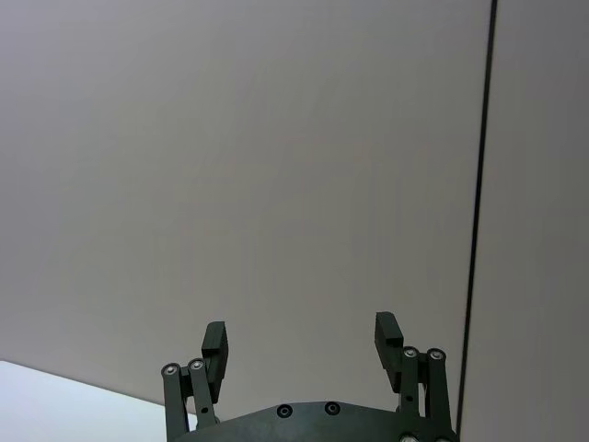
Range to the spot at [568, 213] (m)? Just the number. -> 0.27
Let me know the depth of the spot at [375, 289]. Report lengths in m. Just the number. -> 0.34
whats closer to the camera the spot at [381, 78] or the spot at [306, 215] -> spot at [381, 78]
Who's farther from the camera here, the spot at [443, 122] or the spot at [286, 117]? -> spot at [286, 117]
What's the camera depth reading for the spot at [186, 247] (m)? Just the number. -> 0.41
